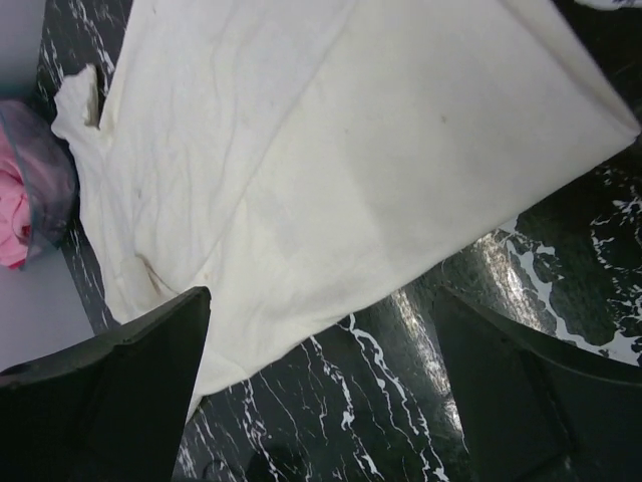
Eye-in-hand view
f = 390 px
Operator: How far in front of the tool tip does the white cloth located at (444, 114) sit along the approach axis, ignoring sideways offset? Use cm.
Robot: 9.5
Operator: Whether the white cloth located at (444, 114) is to the gripper's right. (yes/no)
Robot: Yes
